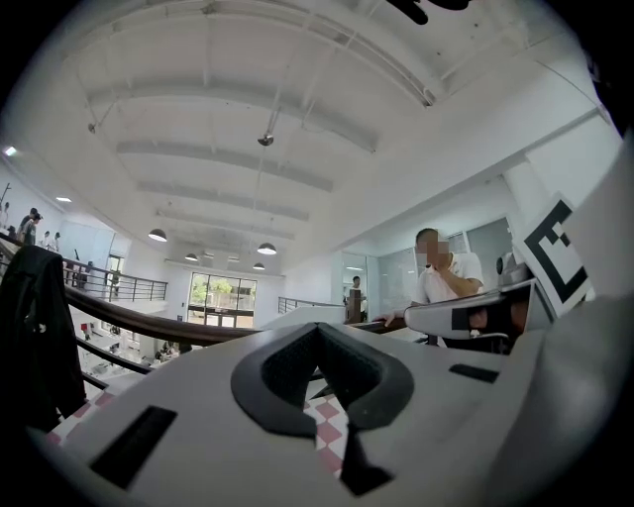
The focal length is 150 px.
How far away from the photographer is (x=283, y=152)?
2516mm

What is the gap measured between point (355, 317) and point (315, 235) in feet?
7.917

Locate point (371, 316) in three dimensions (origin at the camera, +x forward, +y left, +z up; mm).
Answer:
(3743, -1507, -1748)

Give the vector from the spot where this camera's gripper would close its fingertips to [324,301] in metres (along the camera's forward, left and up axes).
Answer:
(3.455, -0.189, -1.163)

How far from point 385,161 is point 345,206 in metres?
1.159

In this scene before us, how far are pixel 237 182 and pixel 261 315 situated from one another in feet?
15.742

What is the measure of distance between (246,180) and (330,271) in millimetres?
2987

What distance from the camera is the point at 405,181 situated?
65.51 inches

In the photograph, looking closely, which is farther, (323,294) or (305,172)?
(323,294)

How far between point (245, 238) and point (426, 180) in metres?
5.650

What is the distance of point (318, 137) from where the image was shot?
7.113 ft

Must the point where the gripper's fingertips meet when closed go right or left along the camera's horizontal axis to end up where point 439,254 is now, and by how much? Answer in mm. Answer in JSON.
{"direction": "right", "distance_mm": 802}

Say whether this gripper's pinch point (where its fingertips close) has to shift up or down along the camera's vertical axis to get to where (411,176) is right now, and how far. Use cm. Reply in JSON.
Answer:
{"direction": "up", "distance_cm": 100.2}

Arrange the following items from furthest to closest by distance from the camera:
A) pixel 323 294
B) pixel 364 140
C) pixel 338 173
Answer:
1. pixel 323 294
2. pixel 338 173
3. pixel 364 140

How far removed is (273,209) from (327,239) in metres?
1.906

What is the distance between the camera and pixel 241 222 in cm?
473.5

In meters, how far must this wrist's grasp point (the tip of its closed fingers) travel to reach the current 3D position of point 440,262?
1.071

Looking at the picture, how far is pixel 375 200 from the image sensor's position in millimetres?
2152

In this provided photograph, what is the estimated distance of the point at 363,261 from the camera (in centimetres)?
426.3

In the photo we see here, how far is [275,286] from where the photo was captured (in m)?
6.035

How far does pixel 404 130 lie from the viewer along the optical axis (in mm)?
1652

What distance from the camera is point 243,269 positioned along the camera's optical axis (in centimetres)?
578.9

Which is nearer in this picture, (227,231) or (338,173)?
(338,173)

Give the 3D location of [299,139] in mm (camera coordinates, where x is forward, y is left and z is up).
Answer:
(2230, 289, 1964)

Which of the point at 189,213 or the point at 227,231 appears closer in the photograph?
the point at 189,213

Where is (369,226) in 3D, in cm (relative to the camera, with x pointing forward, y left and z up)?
(225.9, -82.6, 40.7)

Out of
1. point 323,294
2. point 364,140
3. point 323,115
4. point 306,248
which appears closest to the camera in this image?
point 323,115
